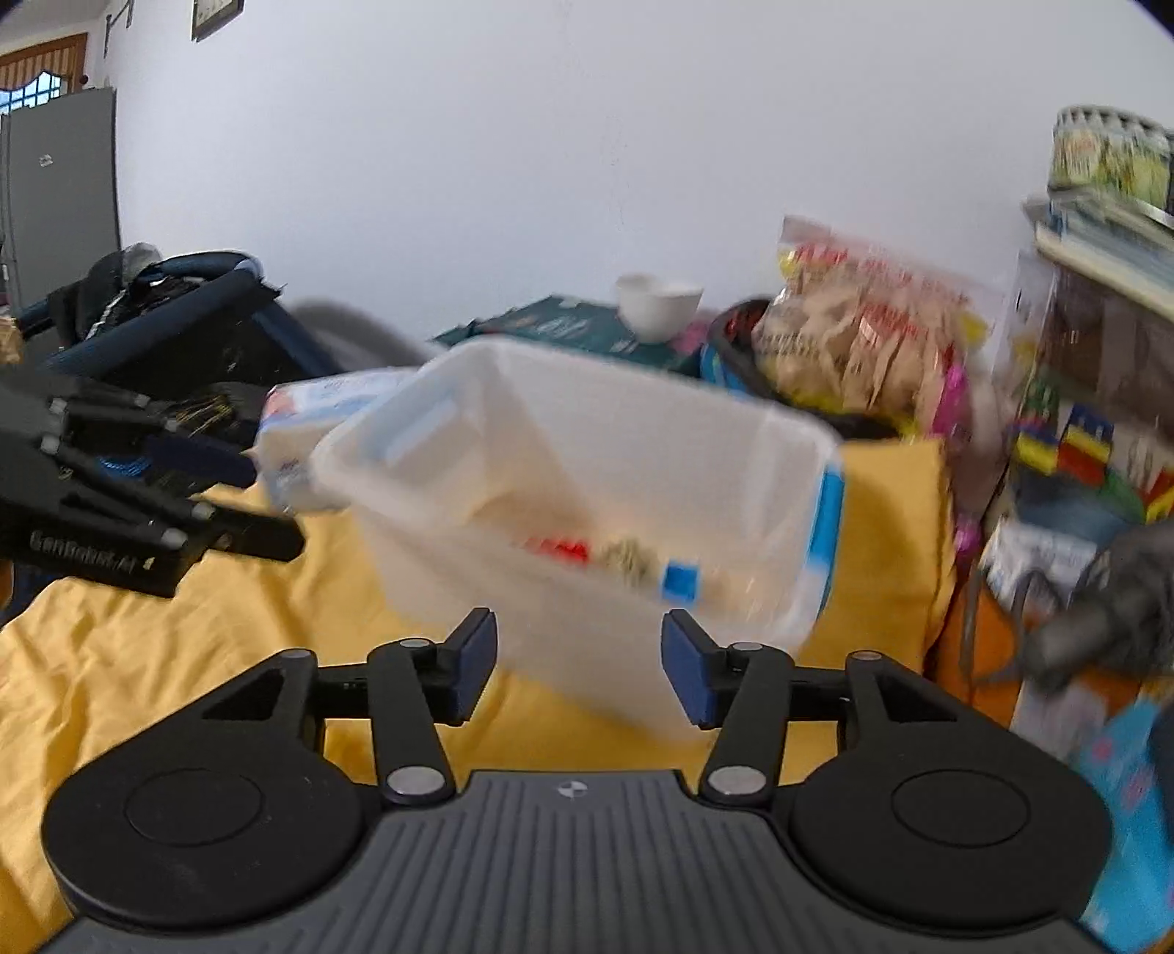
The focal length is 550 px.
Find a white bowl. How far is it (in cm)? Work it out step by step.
Position in the image: (657, 305)
Endpoints: (616, 303), (695, 318)
Size in pixels = sqrt((695 - 616)^2 + (318 - 303)^2) = 80 px
Actual size ≈ 9.1 cm
Depth = focal length * actual size / size in pixels = 550 * 9.1 / 80 = 62.6 cm
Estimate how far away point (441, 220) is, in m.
0.80
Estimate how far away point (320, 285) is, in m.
1.01
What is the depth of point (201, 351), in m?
0.84
